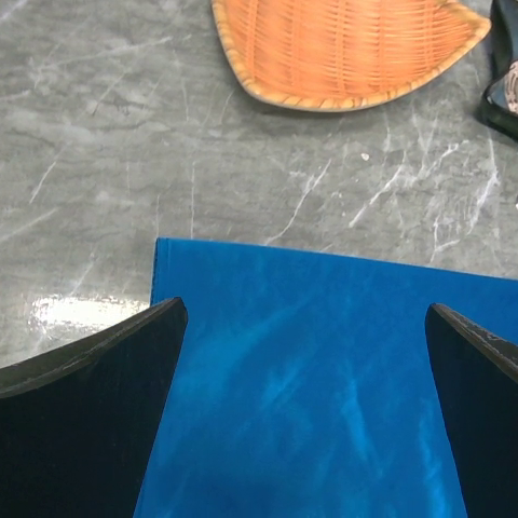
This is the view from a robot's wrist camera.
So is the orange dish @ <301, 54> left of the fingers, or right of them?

From what I can see, left.

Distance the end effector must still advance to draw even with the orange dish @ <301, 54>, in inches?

10.8 in in the pointing direction.

